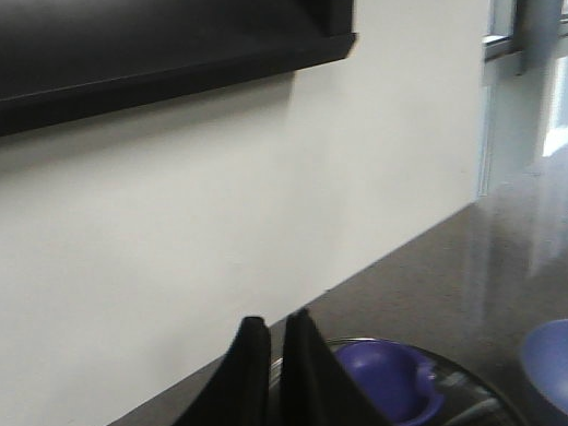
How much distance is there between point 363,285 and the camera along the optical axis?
2.259 feet

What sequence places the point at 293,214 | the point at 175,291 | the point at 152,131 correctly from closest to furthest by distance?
1. the point at 152,131
2. the point at 175,291
3. the point at 293,214

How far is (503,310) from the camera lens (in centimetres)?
63.6

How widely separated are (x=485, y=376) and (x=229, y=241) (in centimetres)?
28.8

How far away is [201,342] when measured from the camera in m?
0.559

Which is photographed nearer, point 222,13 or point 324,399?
point 324,399

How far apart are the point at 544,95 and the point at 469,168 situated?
960 millimetres

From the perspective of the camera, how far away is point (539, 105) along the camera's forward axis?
165.2 centimetres

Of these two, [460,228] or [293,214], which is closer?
[293,214]

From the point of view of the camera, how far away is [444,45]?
705mm

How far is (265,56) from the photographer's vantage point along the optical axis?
0.421 metres

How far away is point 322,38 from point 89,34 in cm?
19.9

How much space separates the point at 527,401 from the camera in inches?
19.94

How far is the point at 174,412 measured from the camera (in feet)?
1.690

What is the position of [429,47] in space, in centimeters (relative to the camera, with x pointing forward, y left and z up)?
(68.6, -18.5, 21.0)

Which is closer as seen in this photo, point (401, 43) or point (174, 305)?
point (174, 305)

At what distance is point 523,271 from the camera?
2.318ft

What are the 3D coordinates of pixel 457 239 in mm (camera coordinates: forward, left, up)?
(781, -249, -38)

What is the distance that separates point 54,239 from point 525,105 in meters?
1.584

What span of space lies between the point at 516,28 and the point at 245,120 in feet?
4.448

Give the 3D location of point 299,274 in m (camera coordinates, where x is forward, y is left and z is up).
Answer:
(0.644, -0.019, -0.074)

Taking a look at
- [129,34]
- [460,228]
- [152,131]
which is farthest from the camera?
[460,228]

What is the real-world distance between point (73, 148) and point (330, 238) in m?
0.348
